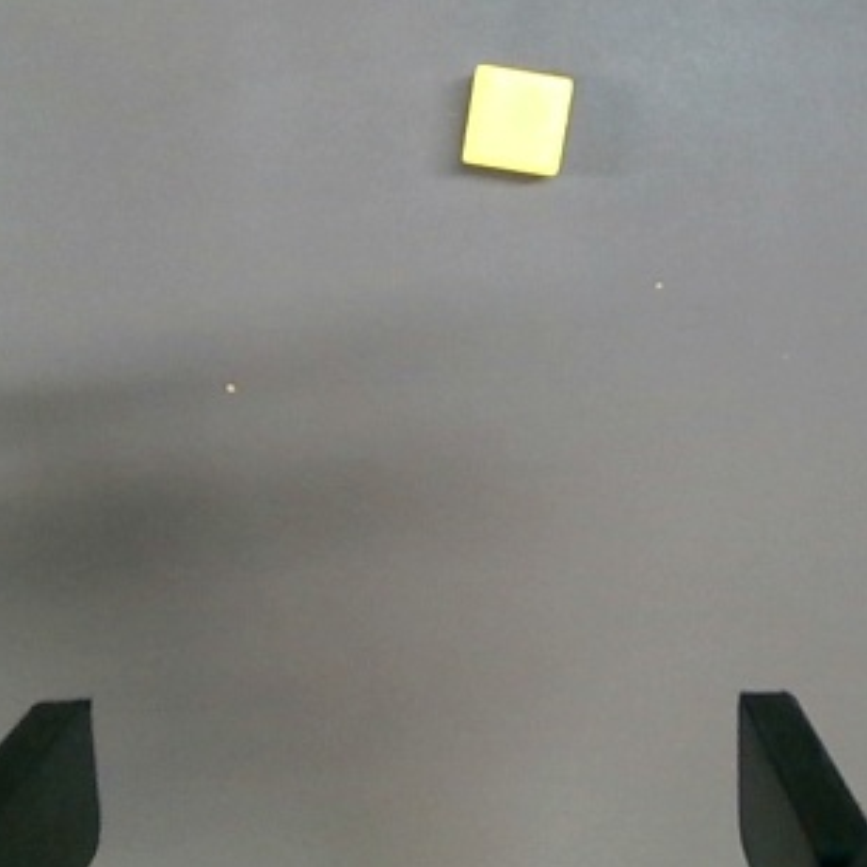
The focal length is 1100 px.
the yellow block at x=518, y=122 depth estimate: 542 millimetres
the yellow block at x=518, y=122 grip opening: 48 millimetres
